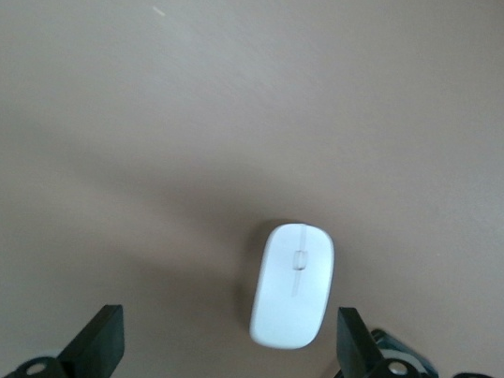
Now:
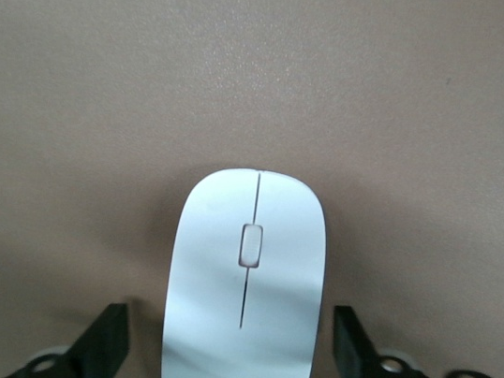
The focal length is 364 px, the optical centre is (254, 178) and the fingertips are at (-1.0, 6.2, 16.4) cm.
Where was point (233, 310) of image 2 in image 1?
[289, 289]
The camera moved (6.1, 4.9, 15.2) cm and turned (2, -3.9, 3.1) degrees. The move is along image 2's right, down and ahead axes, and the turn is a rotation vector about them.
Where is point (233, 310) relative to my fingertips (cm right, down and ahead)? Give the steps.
In image 1: (289, 289)
Lens distortion: small
With the camera's turn undone = (289, 289) rotated by (-2, 3.9, -3.1) degrees = (321, 301)
Shift in x = 321 - 233 = 88 px
Pixels from centre = 321 - 254 = 67 px
Depth = (focal length * move right - pixels from centre * move ahead) / shift = (364 * 6.1 - 67 * 15.2) / 88 = (2220.4 - 1018.4) / 88 = 1202 / 88 = 13.7 cm
Right of the camera = (x - centre x) * depth / focal length = (233 - 254) * 13.7 / 364 = -0.8 cm
Down from the camera = (y - centre y) * depth / focal length = (310 - 178) * 13.7 / 364 = 5.0 cm
From the fingertips = (right, down, depth) - fingertips = (-0.8, 5.0, 13.7) - (-1.0, 6.2, 16.4) = (0.2, -1.2, -2.7) cm
Between the fingers? maybe
